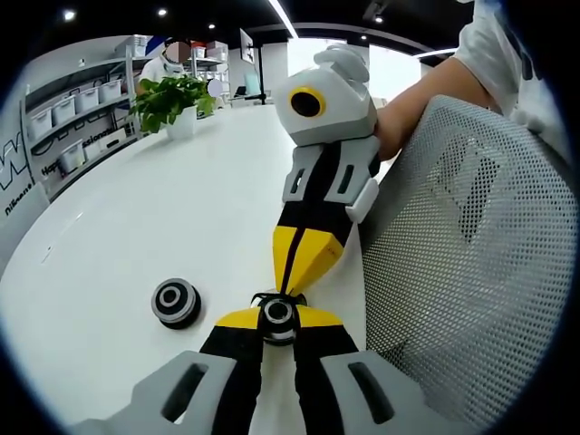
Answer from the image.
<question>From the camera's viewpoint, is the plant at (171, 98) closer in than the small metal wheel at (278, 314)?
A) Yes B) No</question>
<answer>B</answer>
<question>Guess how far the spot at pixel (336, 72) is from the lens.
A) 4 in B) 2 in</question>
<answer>A</answer>
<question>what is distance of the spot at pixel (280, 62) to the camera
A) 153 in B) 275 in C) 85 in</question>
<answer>A</answer>
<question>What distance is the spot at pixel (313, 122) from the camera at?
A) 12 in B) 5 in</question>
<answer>B</answer>
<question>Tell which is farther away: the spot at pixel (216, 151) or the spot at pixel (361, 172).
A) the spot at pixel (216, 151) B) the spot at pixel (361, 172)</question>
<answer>A</answer>
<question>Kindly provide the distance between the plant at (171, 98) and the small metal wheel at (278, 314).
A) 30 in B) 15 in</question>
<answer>A</answer>
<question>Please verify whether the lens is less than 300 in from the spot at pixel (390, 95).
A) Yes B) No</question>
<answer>A</answer>
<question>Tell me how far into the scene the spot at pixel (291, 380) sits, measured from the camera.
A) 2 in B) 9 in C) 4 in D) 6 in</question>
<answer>C</answer>
